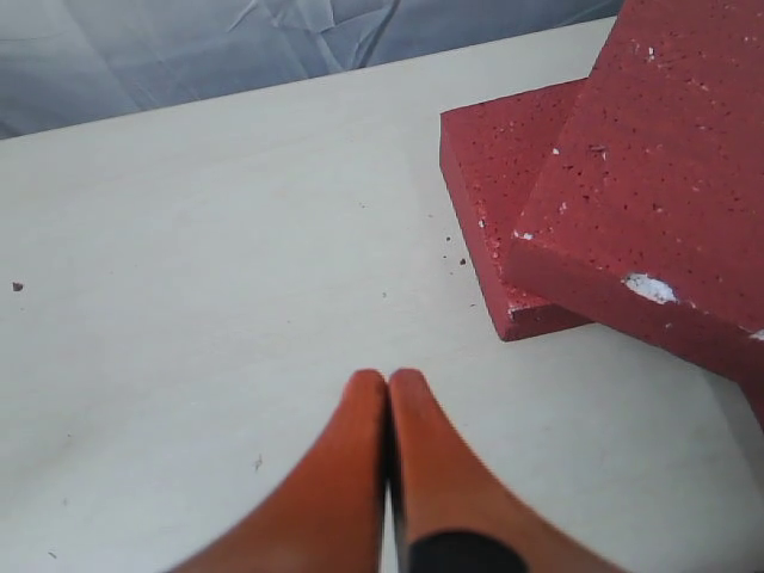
(1) How far in front of the end effector tip, along its axis, is the tilted brick located at column 669, row 156?
Solution: roughly 13.4 centimeters
(2) To line the hand up with the tilted brick located at column 669, row 156, how far left or right, and how far up or down?
Solution: right: 11.3 centimeters; up: 2.7 centimeters
